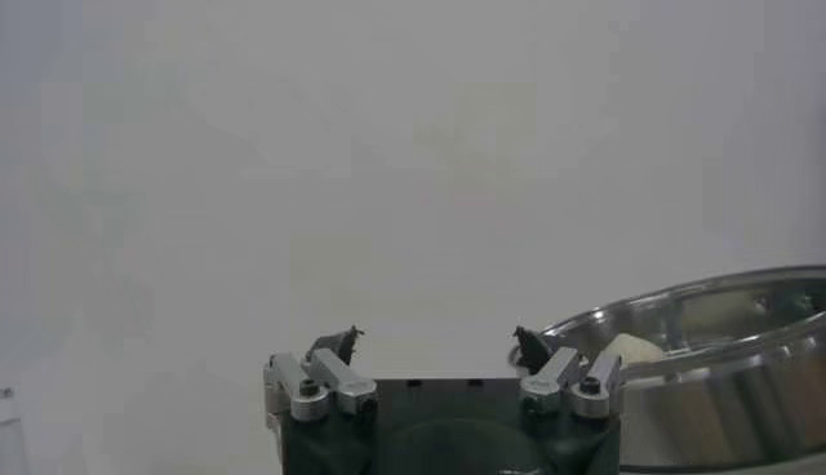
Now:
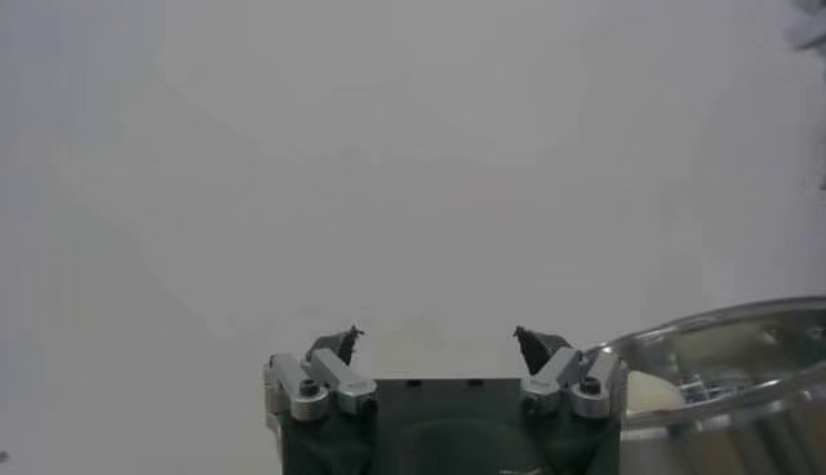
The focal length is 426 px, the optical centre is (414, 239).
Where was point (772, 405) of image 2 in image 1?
[751, 360]
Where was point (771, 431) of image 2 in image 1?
[748, 384]
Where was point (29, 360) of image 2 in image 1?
[32, 304]
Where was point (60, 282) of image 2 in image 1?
[61, 229]
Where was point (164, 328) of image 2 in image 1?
[164, 278]
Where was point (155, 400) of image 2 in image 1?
[155, 348]
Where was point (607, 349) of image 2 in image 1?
[599, 313]
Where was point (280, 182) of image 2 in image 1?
[281, 138]
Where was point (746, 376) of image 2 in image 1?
[733, 343]
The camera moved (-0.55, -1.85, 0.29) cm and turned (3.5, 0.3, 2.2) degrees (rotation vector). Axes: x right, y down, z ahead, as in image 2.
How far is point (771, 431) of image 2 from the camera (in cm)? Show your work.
Match in image 1: (748, 384)
Lens distortion: small
Corrected for the turn = (748, 384) rotated by (-3.5, -0.3, -2.2) degrees = (758, 400)
Parallax in y = 400 - 431 = -31 px
Pixels from centre = 400 - 239 = 161 px
Depth = (focal length × move down - pixels from centre × move ahead) / parallax = (426 × (-1.85) - 161 × 0.29) / (-31) = (-788.1 - 46.69) / (-31) = -834.79 / (-31) = 26.9 cm
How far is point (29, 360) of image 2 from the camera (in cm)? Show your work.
Match in image 1: (32, 304)
Lens distortion: small
Corrected for the turn = (32, 304) rotated by (-3.5, -0.3, -2.2) degrees = (27, 346)
Parallax in y = 346 - 360 = -14 px
Pixels from centre = 346 - 239 = 107 px
Depth = (focal length × move down - pixels from centre × move ahead) / parallax = (426 × (-1.85) - 107 × 0.29) / (-14) = (-788.1 - 31.03) / (-14) = -819.13 / (-14) = 58.5 cm
